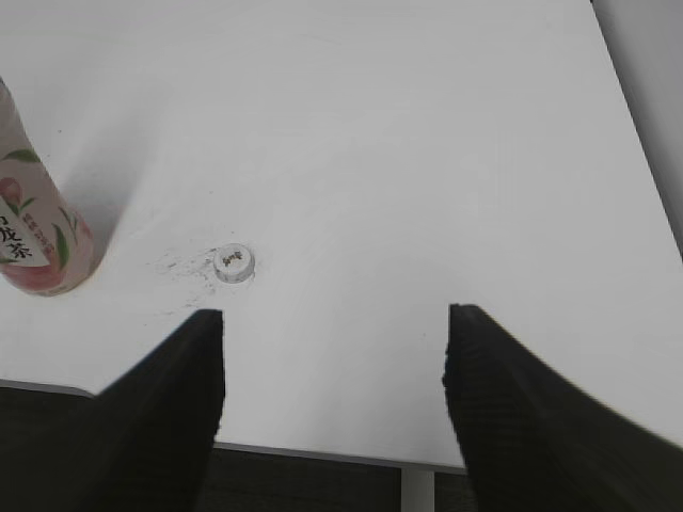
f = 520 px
please estimate depth for pixel column 368, row 17
Tell me briefly. Maybe 61.1 centimetres.
camera to pixel column 187, row 364 distance pls
Answer in a sentence. It's roughly 9.2 centimetres from the lens.
Depth to pixel column 344, row 419, please. Tell me briefly. About 34.3 centimetres.
From the camera, how far is pixel column 661, row 465? Tell me briefly. About 6.3 centimetres from the camera.
What distance is pixel column 555, row 443 from the camera at? Tell me briefly. Depth: 6.9 centimetres.
Find the depth of pixel column 65, row 384. Tell me briefly. Estimated at 34.9 centimetres.
Find the depth of pixel column 655, row 282. Tell me briefly. 41.4 centimetres.
